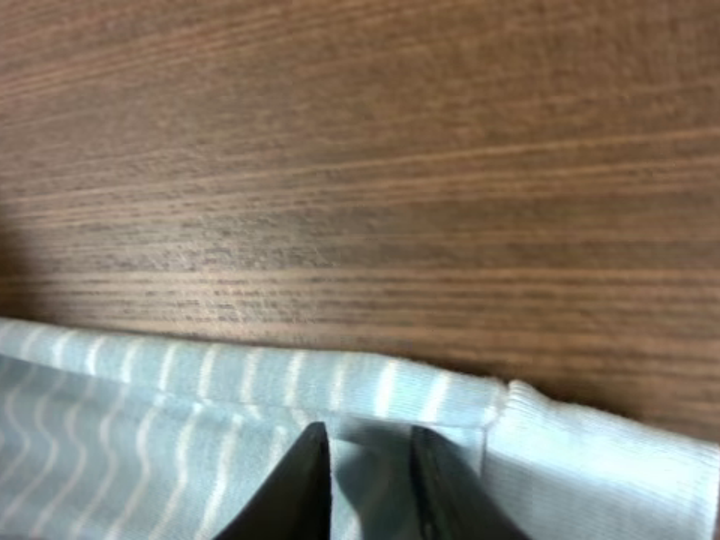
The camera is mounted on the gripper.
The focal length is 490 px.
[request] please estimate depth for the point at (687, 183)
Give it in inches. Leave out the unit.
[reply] 3.4
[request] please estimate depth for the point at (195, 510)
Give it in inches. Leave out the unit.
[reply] 4.6
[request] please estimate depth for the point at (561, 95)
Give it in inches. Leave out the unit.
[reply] 3.8
